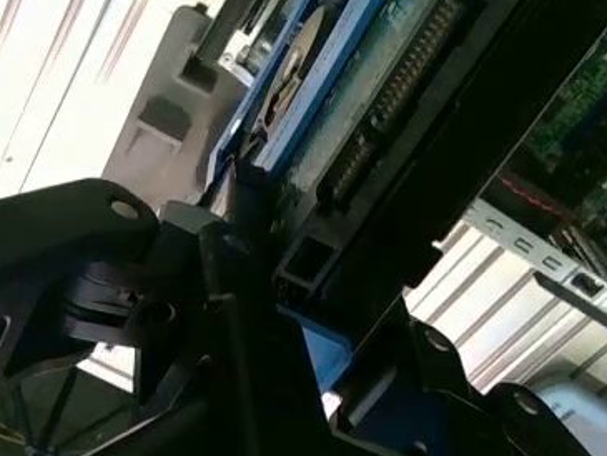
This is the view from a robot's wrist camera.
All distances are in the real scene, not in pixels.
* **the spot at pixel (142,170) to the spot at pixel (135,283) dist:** 18 inches
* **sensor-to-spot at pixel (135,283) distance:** 4 inches
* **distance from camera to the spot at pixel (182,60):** 18 inches
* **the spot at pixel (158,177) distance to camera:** 21 inches
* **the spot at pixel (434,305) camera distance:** 24 inches
